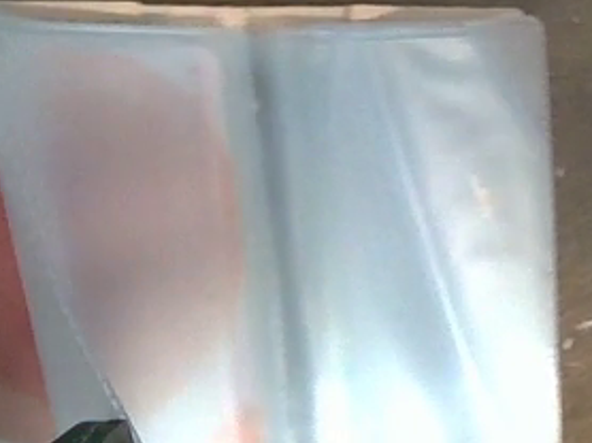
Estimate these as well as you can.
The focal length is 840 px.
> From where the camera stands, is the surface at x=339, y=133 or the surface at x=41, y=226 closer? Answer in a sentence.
Between the surface at x=339, y=133 and the surface at x=41, y=226, the one that comes first in depth is the surface at x=41, y=226.
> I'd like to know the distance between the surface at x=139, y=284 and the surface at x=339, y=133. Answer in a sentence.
The surface at x=139, y=284 and the surface at x=339, y=133 sit about 4.6 centimetres from each other.
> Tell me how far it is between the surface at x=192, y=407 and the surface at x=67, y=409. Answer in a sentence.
The distance of the surface at x=192, y=407 from the surface at x=67, y=409 is about 2.1 centimetres.
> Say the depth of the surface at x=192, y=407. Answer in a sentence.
As far as I can tell, the surface at x=192, y=407 is 13.3 centimetres from the camera.
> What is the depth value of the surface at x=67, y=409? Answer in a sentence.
The surface at x=67, y=409 appears at a camera distance of 12.0 centimetres.
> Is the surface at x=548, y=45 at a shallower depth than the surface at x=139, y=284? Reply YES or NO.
NO.
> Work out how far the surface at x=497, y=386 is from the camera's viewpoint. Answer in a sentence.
Looking through the camera, the surface at x=497, y=386 is about 17.3 centimetres away.
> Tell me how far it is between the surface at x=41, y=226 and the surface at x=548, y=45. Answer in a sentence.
Between the surface at x=41, y=226 and the surface at x=548, y=45, the distance is 14.3 centimetres.
